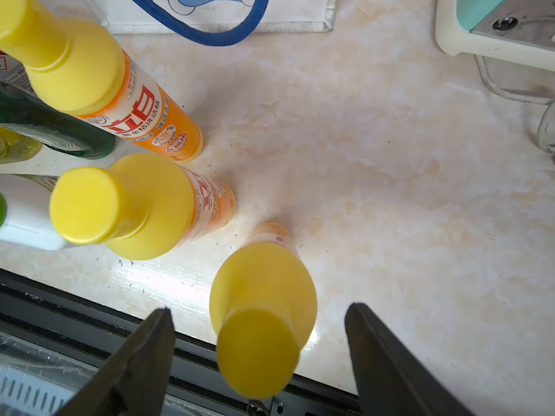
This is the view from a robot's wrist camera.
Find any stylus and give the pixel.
Not in frame

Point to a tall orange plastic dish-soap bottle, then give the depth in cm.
(263,292), 11cm

